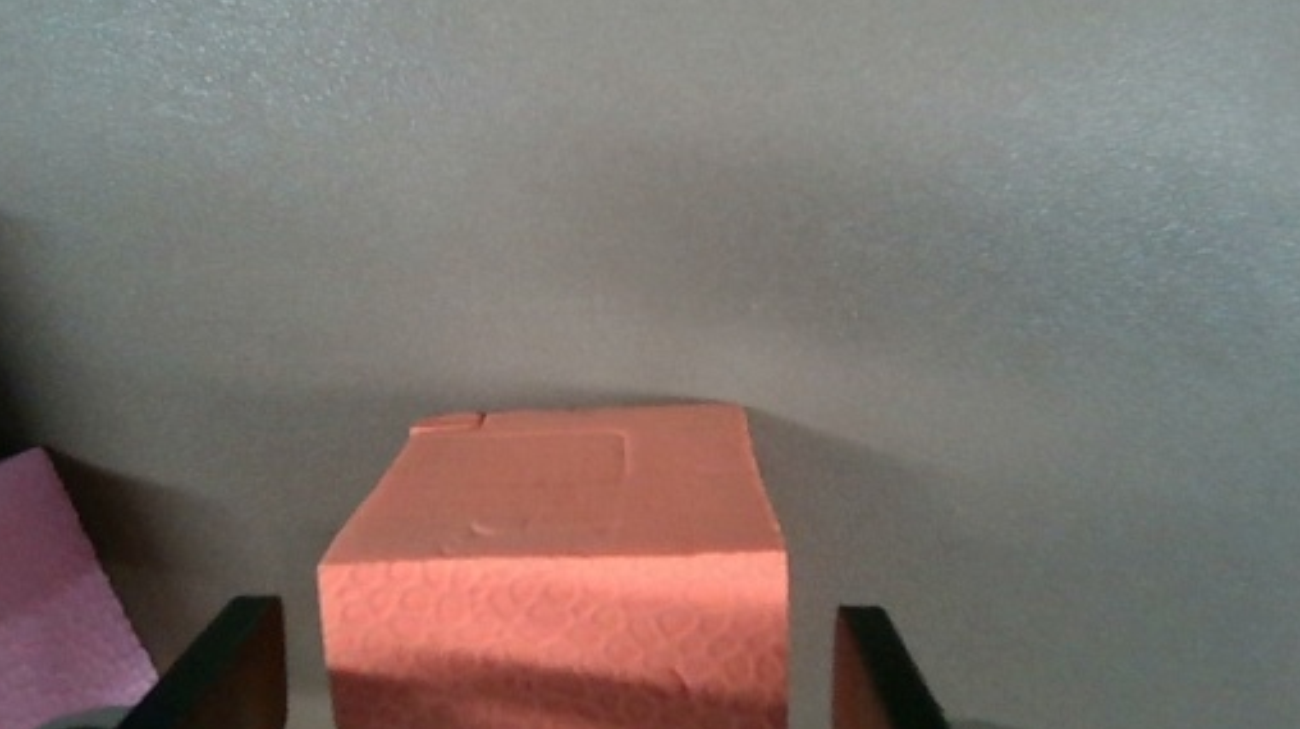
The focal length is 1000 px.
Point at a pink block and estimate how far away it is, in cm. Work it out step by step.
Pixel: (554, 587)
Endpoints: (326, 650), (787, 645)
Apparent span = √((787 - 326)² + (650 - 645)²) = 461 px
Real span ≈ 5.9 cm
Depth = focal length · real span / apparent span = 1000 · 5.9 / 461 = 12.8 cm
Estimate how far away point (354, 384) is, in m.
0.184
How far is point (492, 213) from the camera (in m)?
0.178
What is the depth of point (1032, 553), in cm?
18.7
